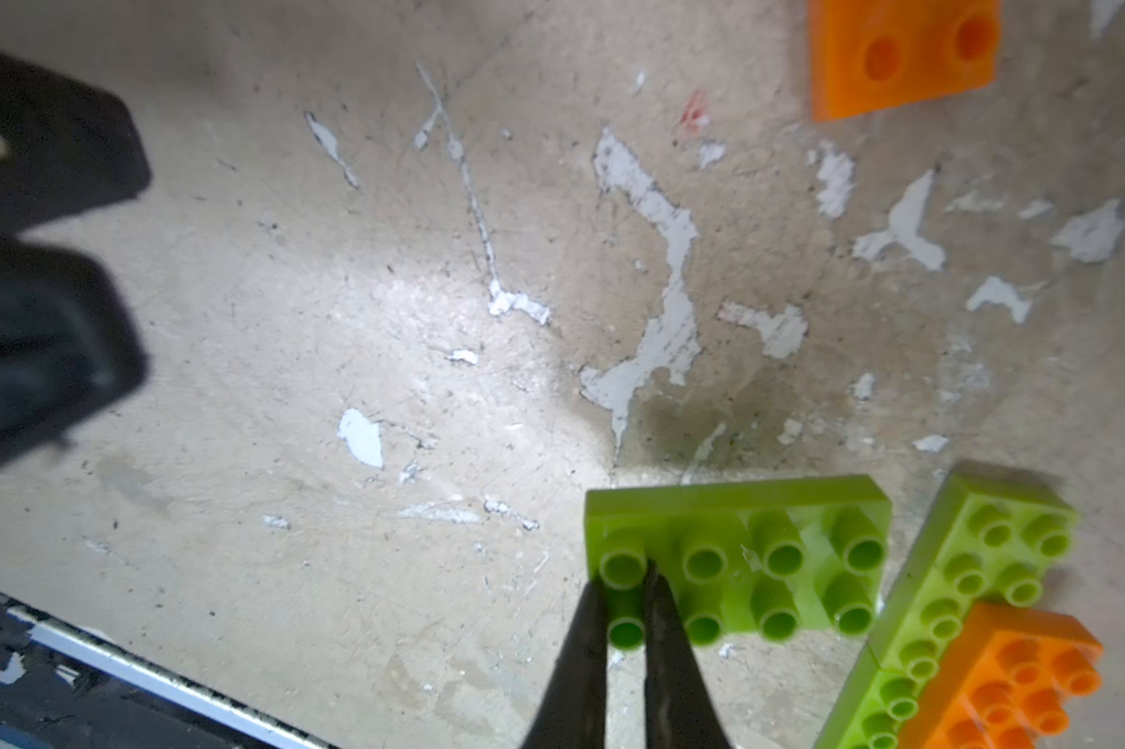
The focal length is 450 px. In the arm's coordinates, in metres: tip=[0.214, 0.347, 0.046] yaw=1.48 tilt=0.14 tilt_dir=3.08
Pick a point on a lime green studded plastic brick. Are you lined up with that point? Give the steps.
Lime green studded plastic brick: at (767, 553)
Going straight down, the gripper lands at: (623, 604)
Offset right in the image ≈ 0.028 m
Offset up in the image ≈ 0.016 m
Image right, in the arm's axes = (cos(yaw), sin(yaw)) = (cos(1.48), sin(1.48)) = (0.091, 0.996)
Image up, in the arm's axes = (-sin(yaw), cos(yaw)) = (-0.996, 0.091)
Move = offset right × image right + offset up × image up = 0.028 × (0.091, 0.996) + 0.016 × (-0.996, 0.091) = (-0.013, 0.029) m
New position = tip + move = (0.214, 0.347) + (-0.013, 0.029) = (0.201, 0.376) m
Length of the move = √((-0.013)² + 0.029²) = 0.032 m
Lined up (within 0.02 m)? 0.032 ≥ 0.02, so no
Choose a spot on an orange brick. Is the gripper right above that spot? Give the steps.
Orange brick: at (905, 10)
Going straight down, the gripper lands at: (623, 604)
Offset right in the image ≈ 0.052 m
Offset up in the image ≈ 0.107 m
Image right, in the arm's axes = (cos(yaw), sin(yaw)) = (cos(1.48), sin(1.48)) = (0.091, 0.996)
Image up, in the arm's axes = (-sin(yaw), cos(yaw)) = (-0.996, 0.091)
Move = offset right × image right + offset up × image up = 0.052 × (0.091, 0.996) + 0.107 × (-0.996, 0.091) = (-0.102, 0.062) m
New position = tip + move = (0.214, 0.347) + (-0.102, 0.062) = (0.112, 0.409) m
Length of the move = √((-0.102)² + 0.062²) = 0.119 m
Lined up (within 0.02 m)? 0.119 ≥ 0.02, so no
